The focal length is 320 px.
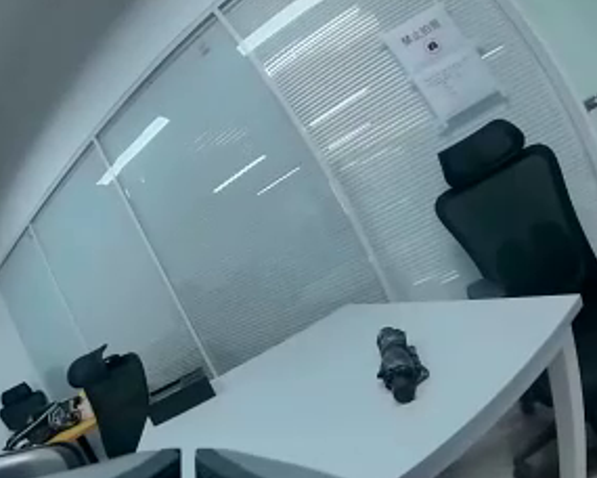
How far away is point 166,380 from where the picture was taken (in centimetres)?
176.4

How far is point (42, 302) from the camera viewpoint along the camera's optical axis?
1.95 metres

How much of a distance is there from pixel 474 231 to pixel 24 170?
2839 millimetres

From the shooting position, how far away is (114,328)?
5.921 ft

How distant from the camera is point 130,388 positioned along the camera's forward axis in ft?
3.62

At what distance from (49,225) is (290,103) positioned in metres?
1.86

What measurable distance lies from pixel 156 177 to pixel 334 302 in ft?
3.80

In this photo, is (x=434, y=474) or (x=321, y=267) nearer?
(x=434, y=474)

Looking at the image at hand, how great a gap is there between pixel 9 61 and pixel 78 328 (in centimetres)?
224.7

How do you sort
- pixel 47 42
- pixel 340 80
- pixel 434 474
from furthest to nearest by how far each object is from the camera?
1. pixel 47 42
2. pixel 340 80
3. pixel 434 474

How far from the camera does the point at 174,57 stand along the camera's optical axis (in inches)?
60.54

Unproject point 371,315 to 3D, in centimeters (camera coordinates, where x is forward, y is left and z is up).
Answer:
(113.1, -26.4, -26.2)

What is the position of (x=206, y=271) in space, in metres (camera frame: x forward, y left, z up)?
(1.635, 0.484, -0.170)

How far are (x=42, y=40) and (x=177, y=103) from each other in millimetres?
1406

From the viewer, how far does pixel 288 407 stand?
0.69 meters

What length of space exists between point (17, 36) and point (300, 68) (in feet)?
7.10

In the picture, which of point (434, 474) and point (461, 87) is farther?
point (461, 87)

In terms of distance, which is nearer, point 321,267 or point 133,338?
point 321,267

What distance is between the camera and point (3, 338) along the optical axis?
1.98 meters

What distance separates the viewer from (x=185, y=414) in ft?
2.87

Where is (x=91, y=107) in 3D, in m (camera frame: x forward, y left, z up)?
(1.670, 1.245, 0.888)

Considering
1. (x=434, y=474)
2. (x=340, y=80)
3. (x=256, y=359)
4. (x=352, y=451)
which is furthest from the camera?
(x=340, y=80)

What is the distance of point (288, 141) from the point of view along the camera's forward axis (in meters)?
1.48
